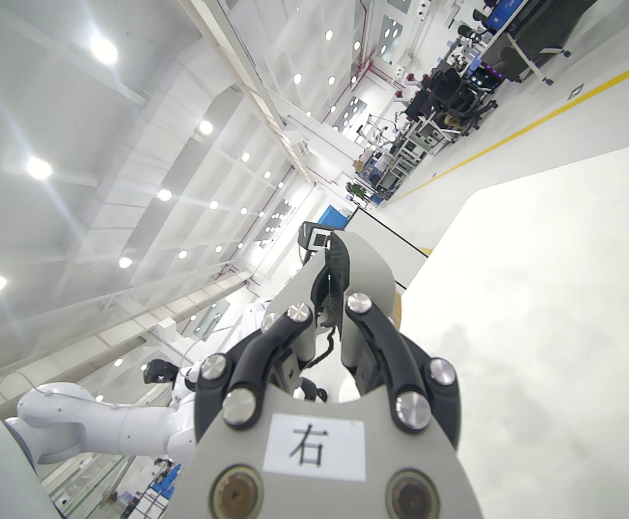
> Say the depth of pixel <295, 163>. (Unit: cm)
I'd say 679.4 centimeters.
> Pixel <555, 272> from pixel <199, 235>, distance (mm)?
My estimate is 6067 millimeters.
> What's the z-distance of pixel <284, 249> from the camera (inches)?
261.9 inches.
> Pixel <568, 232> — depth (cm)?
Around 25.0 centimeters.
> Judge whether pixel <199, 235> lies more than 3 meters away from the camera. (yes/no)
yes
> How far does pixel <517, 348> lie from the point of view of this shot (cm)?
Looks like 23.0 centimeters.
